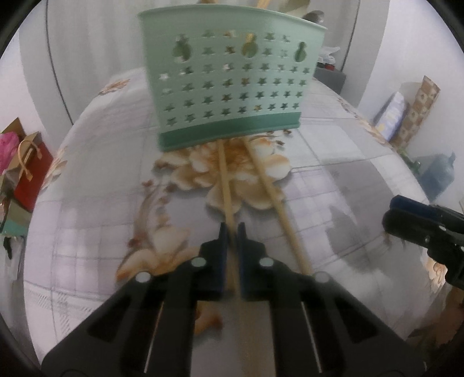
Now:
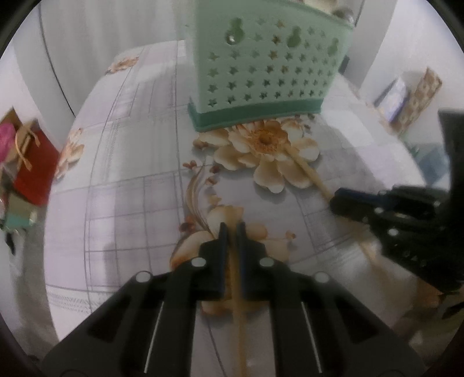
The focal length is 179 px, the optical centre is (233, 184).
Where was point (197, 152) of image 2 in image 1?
[156, 171]
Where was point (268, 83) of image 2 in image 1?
[229, 98]
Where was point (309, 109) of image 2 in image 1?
[284, 124]
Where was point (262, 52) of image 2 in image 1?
[216, 65]
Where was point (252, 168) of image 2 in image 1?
[207, 188]
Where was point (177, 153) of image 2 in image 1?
[138, 172]
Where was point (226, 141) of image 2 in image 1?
[186, 160]
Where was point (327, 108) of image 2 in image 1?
[306, 123]
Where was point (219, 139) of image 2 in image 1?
[180, 159]
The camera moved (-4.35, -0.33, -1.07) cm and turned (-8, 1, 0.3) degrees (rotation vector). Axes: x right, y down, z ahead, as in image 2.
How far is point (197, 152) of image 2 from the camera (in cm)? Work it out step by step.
Match in image 1: (156, 171)
Lens distortion: too large to triangulate
Depth ≈ 17.0 cm
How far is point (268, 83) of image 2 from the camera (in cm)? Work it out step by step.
Match in image 1: (229, 98)
Lens distortion: too large to triangulate
Depth ≈ 16.0 cm
